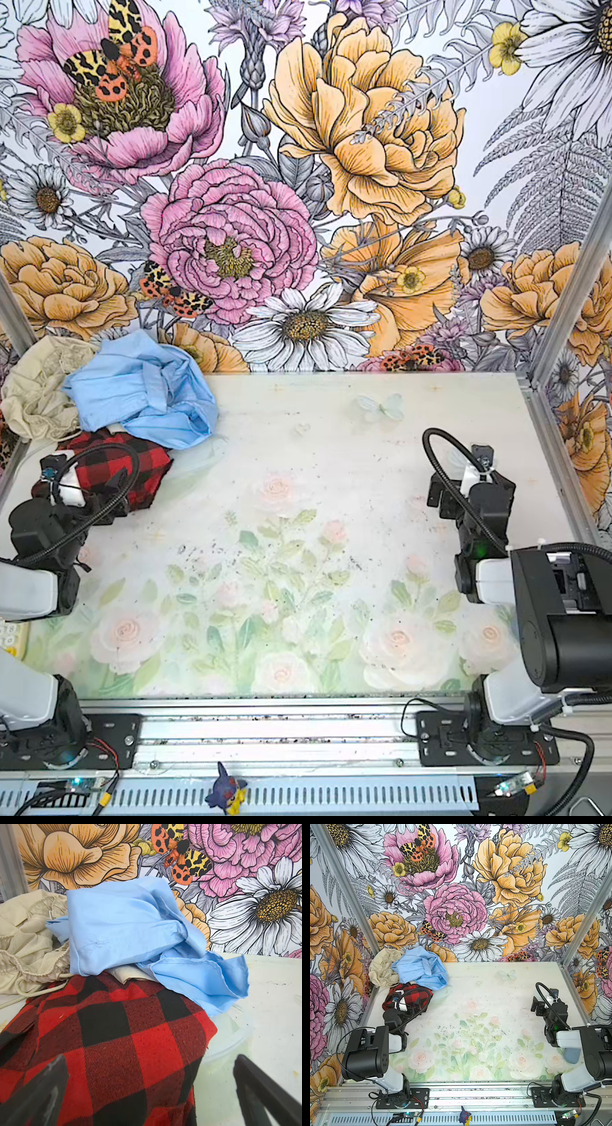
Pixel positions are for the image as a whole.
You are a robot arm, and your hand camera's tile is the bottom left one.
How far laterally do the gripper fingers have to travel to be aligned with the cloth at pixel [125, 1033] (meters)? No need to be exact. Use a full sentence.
In the left-right direction, the cloth at pixel [125, 1033] is displaced from the claw by 0.02 meters left.

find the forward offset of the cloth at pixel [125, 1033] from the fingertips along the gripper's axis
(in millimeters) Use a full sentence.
The axial distance from the jaws to the cloth at pixel [125, 1033] is 43 millimeters.

